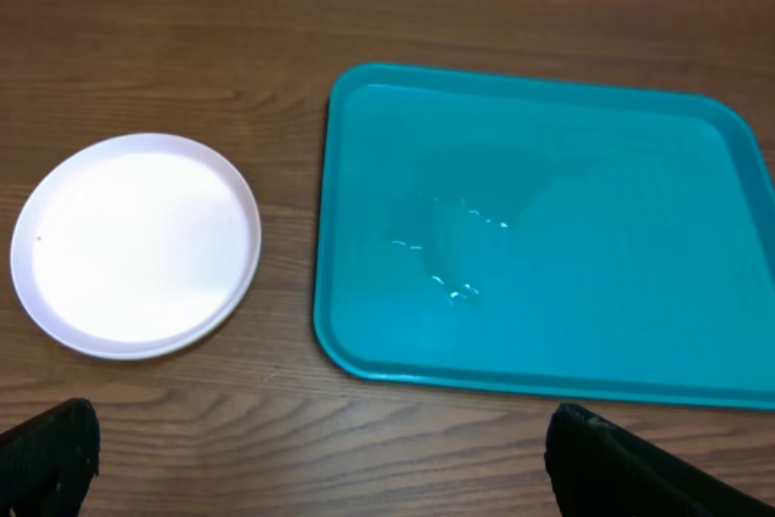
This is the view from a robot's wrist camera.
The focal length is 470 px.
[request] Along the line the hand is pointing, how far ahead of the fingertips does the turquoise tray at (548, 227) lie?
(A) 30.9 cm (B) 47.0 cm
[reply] A
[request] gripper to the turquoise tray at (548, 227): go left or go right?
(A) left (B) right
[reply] B
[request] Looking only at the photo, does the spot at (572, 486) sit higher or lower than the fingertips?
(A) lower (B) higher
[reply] A
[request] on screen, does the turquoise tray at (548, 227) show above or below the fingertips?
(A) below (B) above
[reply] B
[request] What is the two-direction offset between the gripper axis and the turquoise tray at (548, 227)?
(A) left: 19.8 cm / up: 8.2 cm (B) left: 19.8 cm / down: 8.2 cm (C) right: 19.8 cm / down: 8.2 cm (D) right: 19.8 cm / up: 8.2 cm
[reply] C
